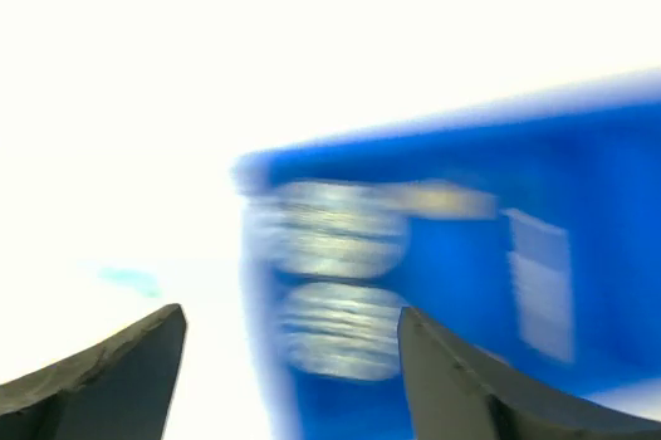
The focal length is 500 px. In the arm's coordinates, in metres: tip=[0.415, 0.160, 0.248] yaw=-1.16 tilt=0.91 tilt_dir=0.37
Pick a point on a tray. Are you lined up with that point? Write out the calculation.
Tray: at (625, 170)
Where the gripper would land if lowered vertically: (287, 294)
Offset right in the picture ≈ 0.268 m
Offset up in the picture ≈ 0.096 m
Picture right, in the arm's axes = (cos(yaw), sin(yaw)) = (cos(-1.16), sin(-1.16)) = (0.399, -0.917)
Picture up, in the arm's axes = (-sin(yaw), cos(yaw)) = (0.917, 0.399)
Move = offset right × picture right + offset up × picture up = 0.268 × (0.399, -0.917) + 0.096 × (0.917, 0.399) = (0.195, -0.207) m
Target = tip + move = (0.415, 0.160) + (0.195, -0.207) = (0.610, -0.047) m
Distance to move = √(0.195² + (-0.207)²) = 0.284 m
Lined up (within 0.02 m)? 0.284 ≥ 0.02, so no
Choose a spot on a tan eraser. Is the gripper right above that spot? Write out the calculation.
Tan eraser: at (436, 199)
Where the gripper would land if lowered vertically: (287, 294)
Offset right in the picture ≈ 0.112 m
Offset up in the picture ≈ 0.069 m
Picture right, in the arm's axes = (cos(yaw), sin(yaw)) = (cos(-1.16), sin(-1.16)) = (0.399, -0.917)
Picture up, in the arm's axes = (-sin(yaw), cos(yaw)) = (0.917, 0.399)
Move = offset right × picture right + offset up × picture up = 0.112 × (0.399, -0.917) + 0.069 × (0.917, 0.399) = (0.108, -0.075) m
Target = tip + move = (0.415, 0.160) + (0.108, -0.075) = (0.523, 0.085) m
Distance to move = √(0.108² + (-0.075)²) = 0.131 m
Lined up (within 0.02 m)? 0.131 ≥ 0.02, so no
